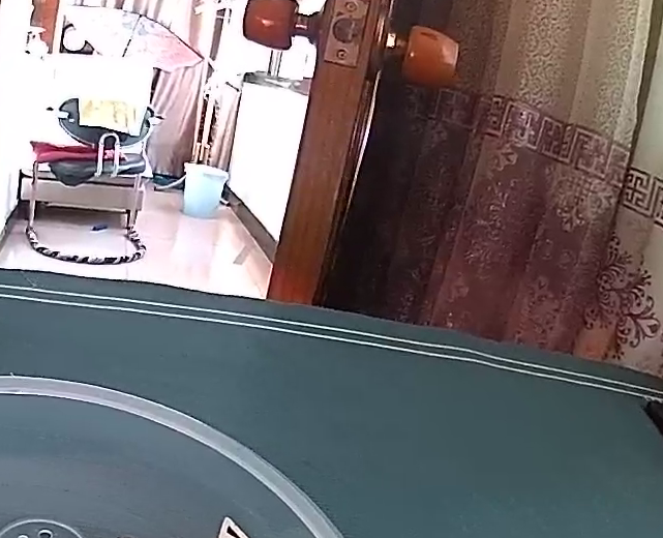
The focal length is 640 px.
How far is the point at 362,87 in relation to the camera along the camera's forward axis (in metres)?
0.499

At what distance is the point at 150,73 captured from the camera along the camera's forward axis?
401.3cm

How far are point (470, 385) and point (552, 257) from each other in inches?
11.61

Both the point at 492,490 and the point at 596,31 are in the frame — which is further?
the point at 596,31

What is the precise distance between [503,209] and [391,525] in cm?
48.5

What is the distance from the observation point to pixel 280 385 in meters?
0.363

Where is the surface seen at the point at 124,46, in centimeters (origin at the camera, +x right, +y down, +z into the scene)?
(-131.5, -161.8, 410.7)

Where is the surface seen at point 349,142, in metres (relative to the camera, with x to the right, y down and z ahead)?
(0.017, -0.100, 0.499)

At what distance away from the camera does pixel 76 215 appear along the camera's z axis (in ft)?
10.327

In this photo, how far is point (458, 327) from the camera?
28.25 inches

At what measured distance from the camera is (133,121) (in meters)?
2.711

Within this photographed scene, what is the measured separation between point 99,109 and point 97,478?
8.926 ft

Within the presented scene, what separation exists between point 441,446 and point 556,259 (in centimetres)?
39.0

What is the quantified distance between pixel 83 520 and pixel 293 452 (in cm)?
12.1

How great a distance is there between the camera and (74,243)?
284.8cm

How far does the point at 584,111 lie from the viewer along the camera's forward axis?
0.640 m

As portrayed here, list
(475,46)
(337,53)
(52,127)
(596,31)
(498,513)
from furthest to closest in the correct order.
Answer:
(52,127) > (475,46) > (596,31) > (337,53) > (498,513)

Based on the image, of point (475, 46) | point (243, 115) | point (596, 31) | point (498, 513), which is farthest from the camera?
point (243, 115)

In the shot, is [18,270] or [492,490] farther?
[18,270]

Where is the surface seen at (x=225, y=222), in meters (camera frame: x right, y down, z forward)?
(-0.613, -0.277, 3.746)

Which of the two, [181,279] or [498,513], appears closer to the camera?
[498,513]

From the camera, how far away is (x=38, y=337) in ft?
1.106
